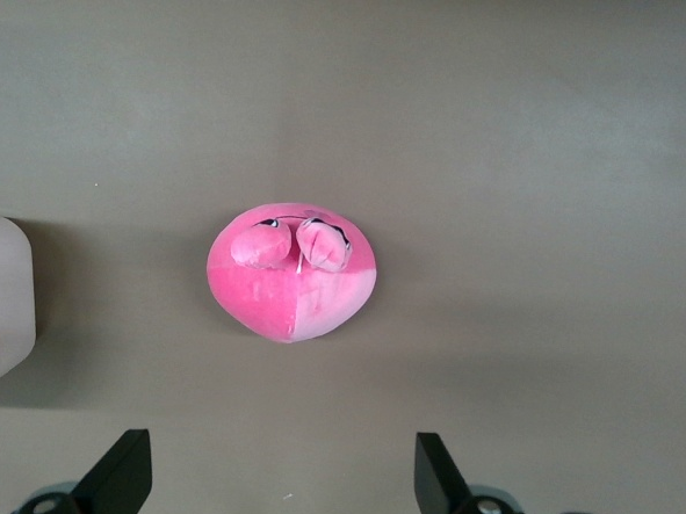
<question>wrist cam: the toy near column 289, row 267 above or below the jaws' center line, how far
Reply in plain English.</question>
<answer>Approximately 40 millimeters up.</answer>
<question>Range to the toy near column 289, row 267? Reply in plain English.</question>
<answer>437 millimeters, roughly.</answer>
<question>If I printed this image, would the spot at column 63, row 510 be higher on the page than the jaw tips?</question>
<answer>No.</answer>
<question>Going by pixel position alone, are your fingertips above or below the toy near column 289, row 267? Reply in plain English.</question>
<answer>The fingertips appear below the toy near column 289, row 267 in the photo.</answer>
